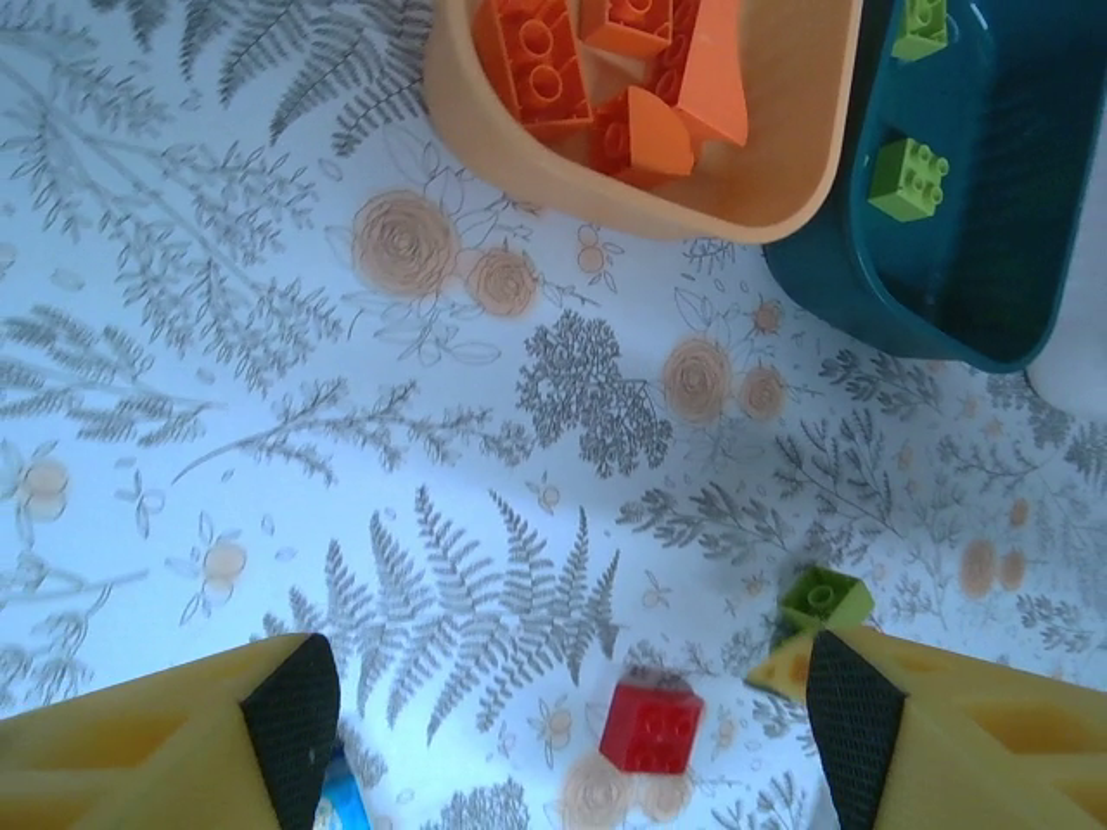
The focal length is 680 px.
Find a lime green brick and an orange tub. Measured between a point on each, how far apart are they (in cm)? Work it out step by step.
Lime green brick: at (908, 173), depth ≈ 34.9 cm
Orange tub: at (751, 194), depth ≈ 28.7 cm
Offset across the image ≈ 10.5 cm
Depth offset = 34.9 − 28.7 = 6.2 cm
Total distance = √(offset across the image² + depth offset²) = √(10.5² + 6.2²) = 12.2 cm
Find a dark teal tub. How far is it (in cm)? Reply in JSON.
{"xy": [962, 284], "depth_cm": 38.2}
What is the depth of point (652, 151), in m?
0.260
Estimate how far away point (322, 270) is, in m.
0.239
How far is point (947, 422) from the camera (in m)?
0.410
